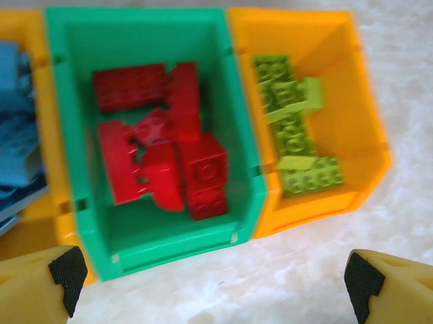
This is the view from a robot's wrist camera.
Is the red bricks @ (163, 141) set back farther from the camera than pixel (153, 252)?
Yes
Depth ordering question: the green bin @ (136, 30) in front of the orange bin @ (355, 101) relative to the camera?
Yes
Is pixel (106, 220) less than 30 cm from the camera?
Yes
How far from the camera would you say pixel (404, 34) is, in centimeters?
About 35.8 cm from the camera.
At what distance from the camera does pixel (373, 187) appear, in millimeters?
Estimated at 240 mm.
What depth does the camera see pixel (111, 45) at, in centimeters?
That's 19.3 cm.
